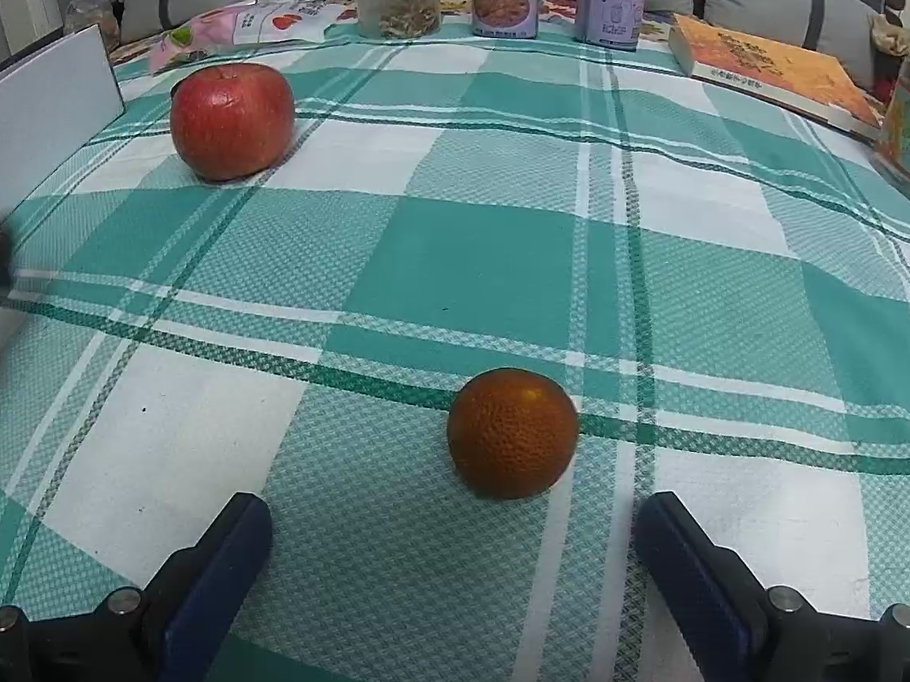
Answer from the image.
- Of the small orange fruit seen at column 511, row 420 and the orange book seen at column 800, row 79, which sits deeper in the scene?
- The orange book, I'd say.
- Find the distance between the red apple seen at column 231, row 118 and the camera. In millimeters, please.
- It's roughly 187 millimeters from the lens.
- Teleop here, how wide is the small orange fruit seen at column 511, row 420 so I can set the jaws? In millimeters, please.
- Best guess: 30 millimeters.
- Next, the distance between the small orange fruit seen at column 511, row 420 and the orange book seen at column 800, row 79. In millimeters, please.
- Looks like 458 millimeters.
